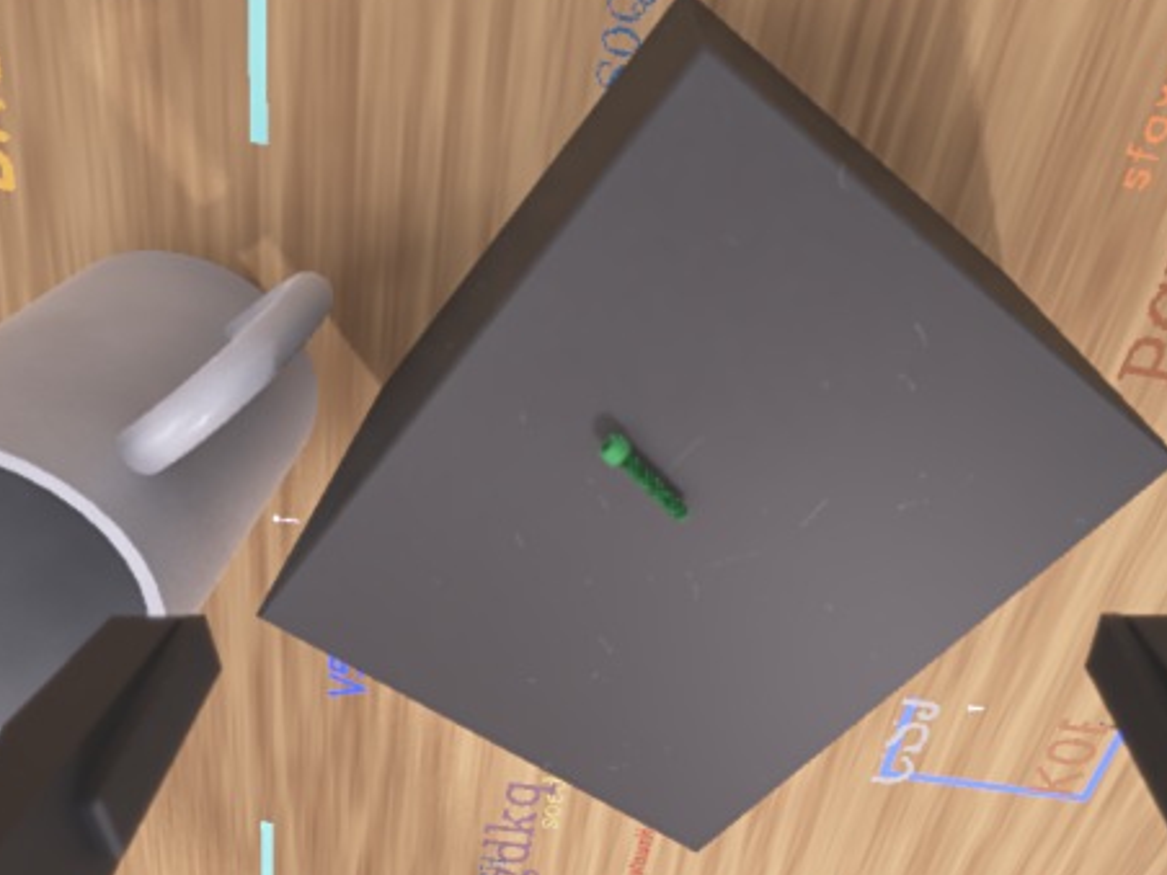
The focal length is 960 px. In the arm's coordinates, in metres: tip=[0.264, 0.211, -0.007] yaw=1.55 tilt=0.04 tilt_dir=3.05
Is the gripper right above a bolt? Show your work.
Bolt: at (641, 476)
Spot straight below the gripper: (653, 364)
Offset right in the picture ≈ -0.003 m
Offset up in the picture ≈ -0.019 m
Picture right, in the arm's axes = (cos(yaw), sin(yaw)) = (cos(1.55), sin(1.55)) = (0.021, 1.000)
Picture up, in the arm's axes = (-sin(yaw), cos(yaw)) = (-1.000, 0.021)
Move = offset right * picture right + offset up * picture up = -0.003 * (0.021, 1.000) + (-0.019) * (-1.000, 0.021) = (0.019, -0.003) m
Goal = tip + move = (0.264, 0.211) + (0.019, -0.003) = (0.283, 0.208) m
Distance to move = sqrt(0.019^2 + (-0.003)^2) = 0.019 m
Lined up (within 0.02 m)? 0.019 < 0.02, so yes
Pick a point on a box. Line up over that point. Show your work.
Box: at (755, 403)
Spot straight below the gripper: (653, 364)
Offset right in the picture ≈ 0.016 m
Offset up in the picture ≈ -0.007 m
Picture right, in the arm's axes = (cos(yaw), sin(yaw)) = (cos(1.55), sin(1.55)) = (0.021, 1.000)
Picture up, in the arm's axes = (-sin(yaw), cos(yaw)) = (-1.000, 0.021)
Move = offset right * picture right + offset up * picture up = 0.016 * (0.021, 1.000) + (-0.007) * (-1.000, 0.021) = (0.007, 0.016) m
Goal = tip + move = (0.264, 0.211) + (0.007, 0.016) = (0.271, 0.227) m
Distance to move = sqrt(0.007^2 + 0.016^2) = 0.017 m
Lined up to begin with (within 0.02 m)? 0.017 < 0.02, so yes
